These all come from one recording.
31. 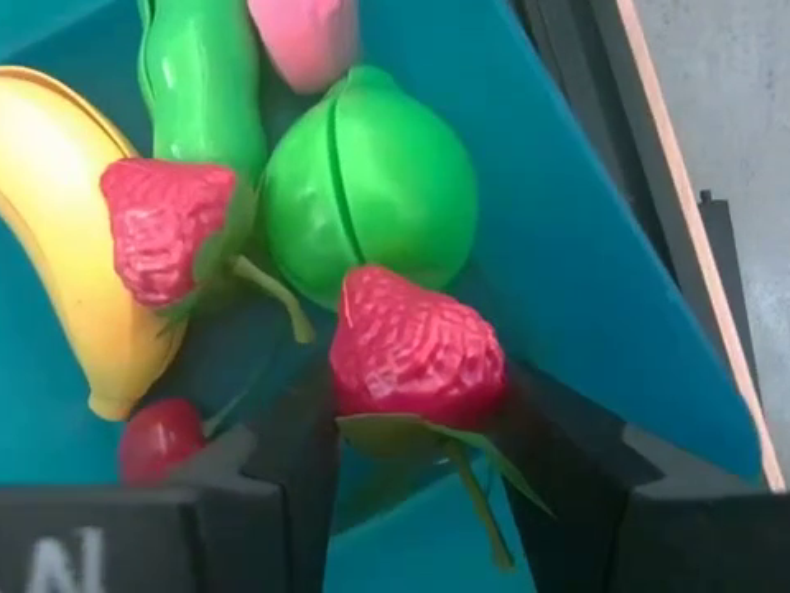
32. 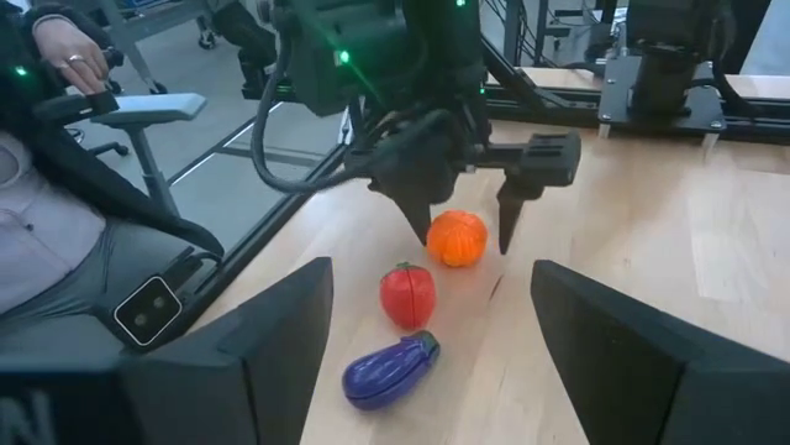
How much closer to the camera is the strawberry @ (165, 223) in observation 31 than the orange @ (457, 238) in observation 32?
24.2 cm.
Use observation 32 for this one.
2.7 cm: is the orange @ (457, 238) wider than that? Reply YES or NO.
YES.
